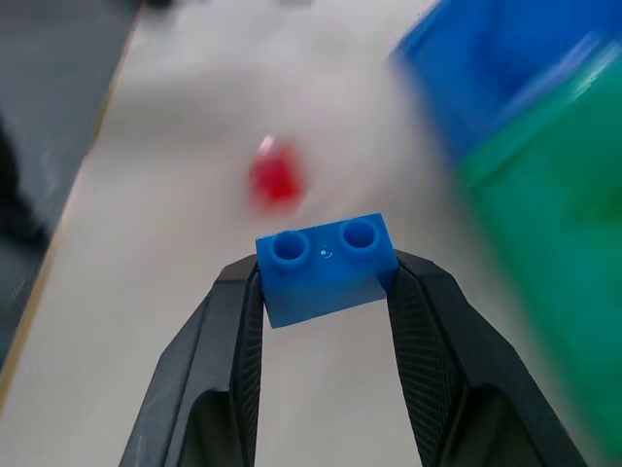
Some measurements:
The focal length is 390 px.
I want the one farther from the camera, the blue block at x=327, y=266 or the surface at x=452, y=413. blue block at x=327, y=266
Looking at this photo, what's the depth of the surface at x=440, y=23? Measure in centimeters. 24.1
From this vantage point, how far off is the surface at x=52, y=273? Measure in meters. 0.197
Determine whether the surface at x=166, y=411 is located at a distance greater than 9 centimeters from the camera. No
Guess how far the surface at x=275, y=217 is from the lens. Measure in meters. 0.210
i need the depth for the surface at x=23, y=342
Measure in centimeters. 17.4
